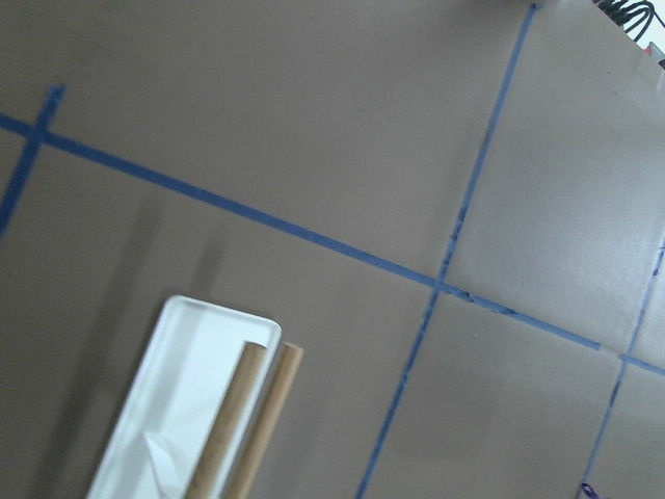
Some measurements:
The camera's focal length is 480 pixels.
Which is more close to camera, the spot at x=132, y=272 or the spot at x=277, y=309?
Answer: spot at x=132, y=272
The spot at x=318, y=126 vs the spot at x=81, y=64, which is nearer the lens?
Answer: spot at x=81, y=64
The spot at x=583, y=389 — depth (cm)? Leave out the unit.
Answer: 68.6
